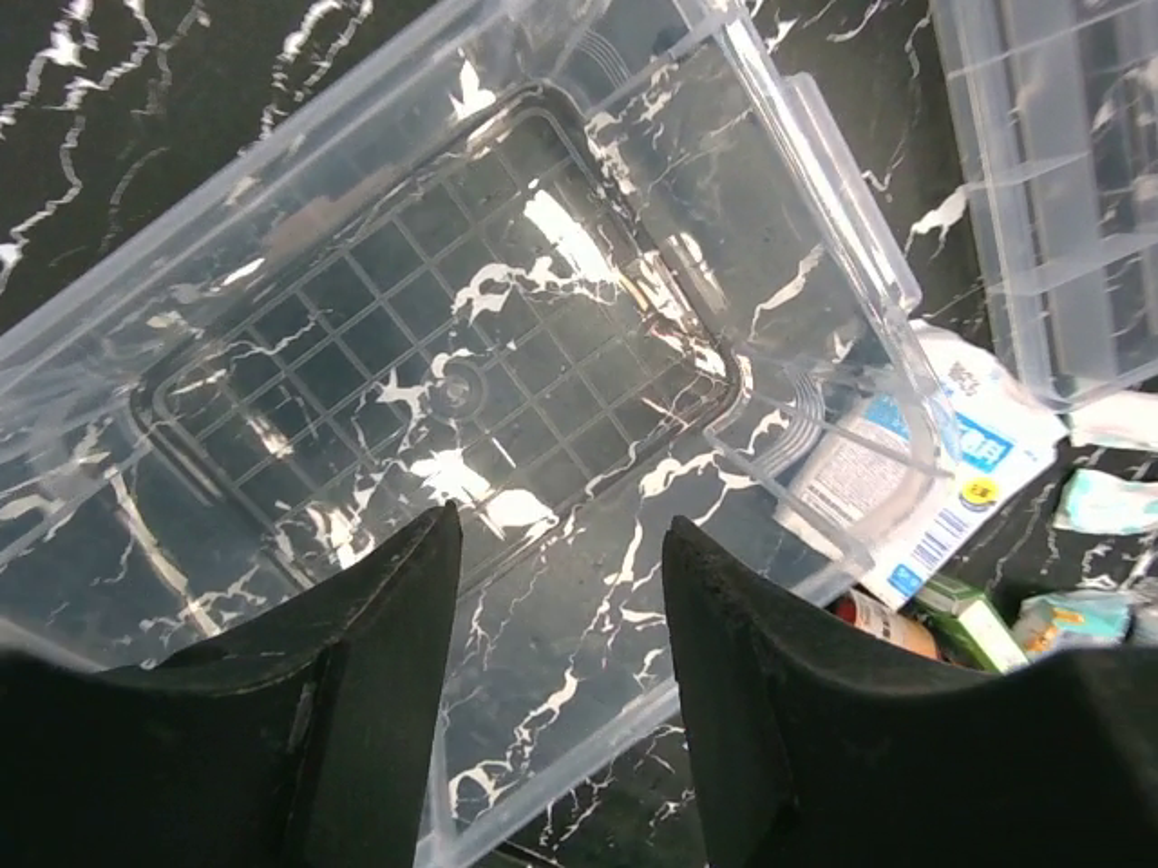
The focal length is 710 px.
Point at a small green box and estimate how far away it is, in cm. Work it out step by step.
Position in the image: (954, 606)
Edge pixels: (955, 645), (992, 608)
Size in the image = √((992 - 955)² + (645 - 608)²) = 52 px
Real size ≈ 2.4 cm
Depth = focal length × real size / size in the image = 710 × 2.4 / 52 = 32.8 cm
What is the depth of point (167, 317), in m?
0.252
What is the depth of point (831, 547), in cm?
30.7
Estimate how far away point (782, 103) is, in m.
0.159
